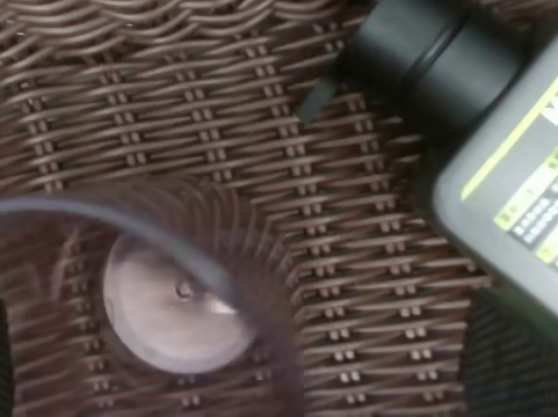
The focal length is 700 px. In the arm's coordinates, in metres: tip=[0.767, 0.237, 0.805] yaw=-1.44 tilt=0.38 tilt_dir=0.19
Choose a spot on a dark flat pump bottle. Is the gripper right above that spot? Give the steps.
Dark flat pump bottle: pixel (517, 174)
Going straight down, the gripper lands at: (234, 244)
Gap right in the image ≈ 0.058 m
Gap up in the image ≈ 0.023 m
Image right, in the arm's axes = (cos(yaw), sin(yaw)) = (cos(-1.44), sin(-1.44)) = (0.130, -0.991)
Image up, in the arm's axes = (-sin(yaw), cos(yaw)) = (0.991, 0.130)
Move = gap right * image right + gap up * image up = 0.058 * (0.130, -0.991) + 0.023 * (0.991, 0.130) = (0.030, -0.054) m
Goal = tip + move = (0.767, 0.237) + (0.030, -0.054) = (0.797, 0.183) m
Length of the move = sqrt(0.030^2 + (-0.054)^2) = 0.062 m
Lined up (within 0.02 m)? 0.062 >= 0.02, so no
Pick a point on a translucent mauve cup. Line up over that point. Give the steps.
Translucent mauve cup: pixel (176, 299)
Going straight down, the gripper lands at: (234, 244)
Gap right in the image ≈ -0.016 m
Gap up in the image ≈ -0.016 m
Image right, in the arm's axes = (cos(yaw), sin(yaw)) = (cos(-1.44), sin(-1.44)) = (0.130, -0.991)
Image up, in the arm's axes = (-sin(yaw), cos(yaw)) = (0.991, 0.130)
Move = gap right * image right + gap up * image up = -0.016 * (0.130, -0.991) + (-0.016) * (0.991, 0.130) = (-0.018, 0.014) m
Goal = tip + move = (0.767, 0.237) + (-0.018, 0.014) = (0.749, 0.251) m
Length of the move = sqrt((-0.018)^2 + 0.014^2) = 0.023 m
Lined up before moving (within 0.02 m)? 0.023 >= 0.02, so no
